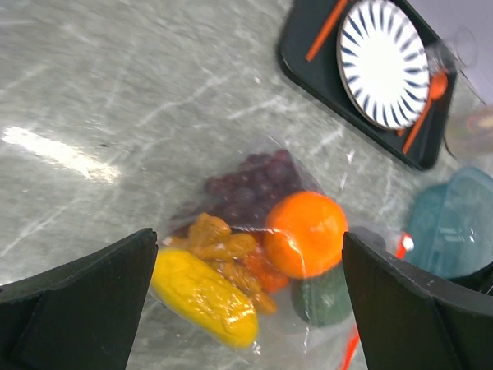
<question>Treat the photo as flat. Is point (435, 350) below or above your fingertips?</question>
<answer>below</answer>
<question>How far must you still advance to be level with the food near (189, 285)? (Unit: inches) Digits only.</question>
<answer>1.5</answer>
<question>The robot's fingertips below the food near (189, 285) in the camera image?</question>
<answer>no</answer>
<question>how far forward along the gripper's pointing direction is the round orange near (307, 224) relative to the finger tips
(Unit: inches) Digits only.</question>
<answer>3.4</answer>
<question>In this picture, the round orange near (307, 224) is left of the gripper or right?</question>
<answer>right</answer>
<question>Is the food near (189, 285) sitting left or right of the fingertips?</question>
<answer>left</answer>
